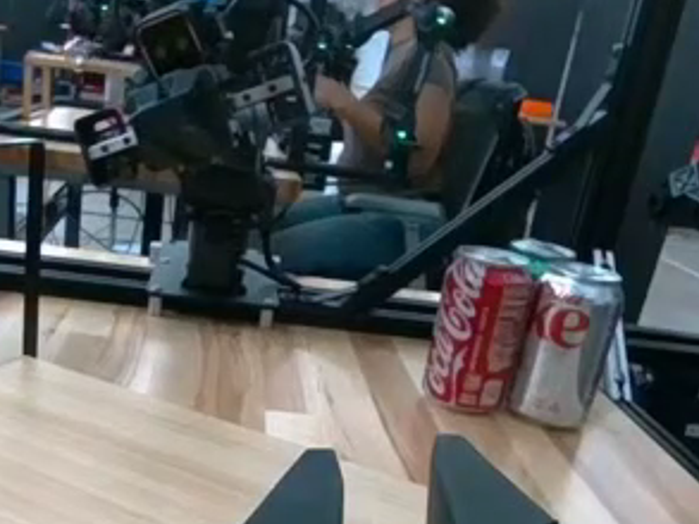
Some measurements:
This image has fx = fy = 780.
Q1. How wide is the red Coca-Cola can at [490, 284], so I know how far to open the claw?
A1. approximately 2.5 inches

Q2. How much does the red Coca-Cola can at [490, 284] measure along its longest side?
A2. approximately 5.1 inches

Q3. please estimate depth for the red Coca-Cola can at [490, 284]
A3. approximately 23.0 inches

